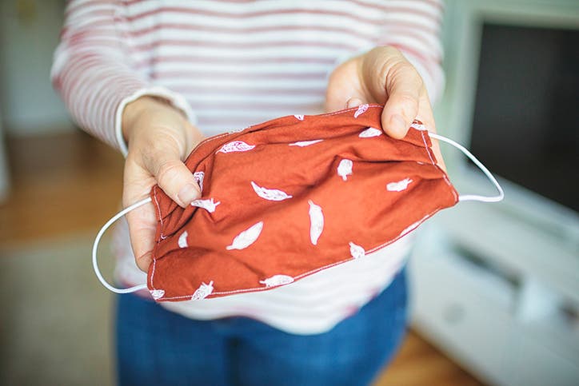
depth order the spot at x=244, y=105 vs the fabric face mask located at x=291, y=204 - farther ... spot at x=244, y=105
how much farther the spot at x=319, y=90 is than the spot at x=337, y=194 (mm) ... 157
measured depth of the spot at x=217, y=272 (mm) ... 526
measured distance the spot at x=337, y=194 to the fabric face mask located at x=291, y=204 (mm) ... 30
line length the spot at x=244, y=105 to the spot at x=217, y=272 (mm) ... 190
